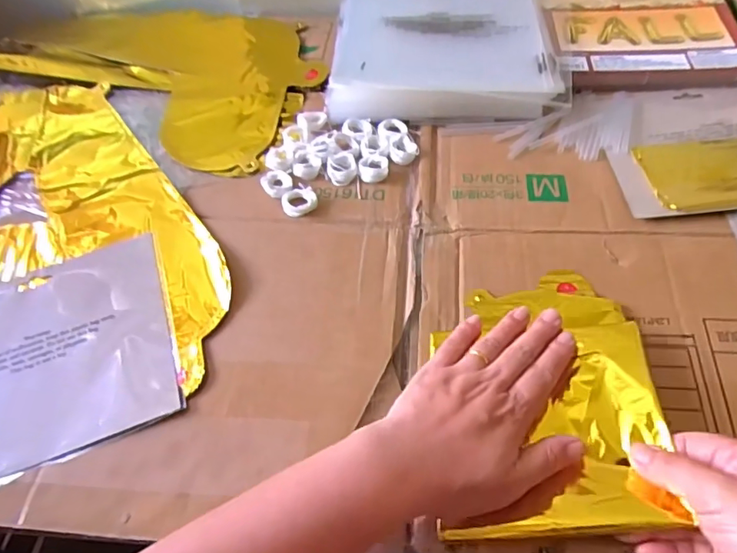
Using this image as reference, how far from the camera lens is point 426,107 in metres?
0.513

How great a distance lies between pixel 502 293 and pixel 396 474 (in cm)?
17.6

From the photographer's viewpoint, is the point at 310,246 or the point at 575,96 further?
the point at 575,96

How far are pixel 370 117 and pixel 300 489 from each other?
365 mm

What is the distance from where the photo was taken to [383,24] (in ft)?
1.884

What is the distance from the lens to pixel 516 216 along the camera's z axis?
0.432 meters

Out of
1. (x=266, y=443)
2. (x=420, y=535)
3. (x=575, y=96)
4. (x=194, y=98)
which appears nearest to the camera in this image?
(x=420, y=535)

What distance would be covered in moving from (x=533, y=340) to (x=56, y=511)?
0.333 meters

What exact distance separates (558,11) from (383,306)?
0.405 metres

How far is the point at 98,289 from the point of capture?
17.25 inches

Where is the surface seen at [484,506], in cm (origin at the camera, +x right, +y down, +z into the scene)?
(6.4, 12.7, 28.2)

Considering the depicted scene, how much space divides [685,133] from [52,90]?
0.664 meters

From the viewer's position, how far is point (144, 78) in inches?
23.68

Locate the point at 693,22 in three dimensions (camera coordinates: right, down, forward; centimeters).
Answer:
(34.0, -26.5, 53.8)

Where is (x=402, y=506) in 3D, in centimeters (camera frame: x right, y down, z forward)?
(1.8, 12.0, 26.6)

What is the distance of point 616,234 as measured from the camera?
1.348ft

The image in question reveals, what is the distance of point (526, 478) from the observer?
28.9cm

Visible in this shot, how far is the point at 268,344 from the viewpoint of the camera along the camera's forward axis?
1.265 feet

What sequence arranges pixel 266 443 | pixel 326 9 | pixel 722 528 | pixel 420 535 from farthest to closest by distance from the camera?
pixel 326 9, pixel 266 443, pixel 420 535, pixel 722 528

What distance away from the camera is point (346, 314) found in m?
0.396

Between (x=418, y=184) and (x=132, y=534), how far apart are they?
341 millimetres

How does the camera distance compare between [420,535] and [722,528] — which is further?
[420,535]

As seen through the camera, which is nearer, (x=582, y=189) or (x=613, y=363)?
(x=613, y=363)
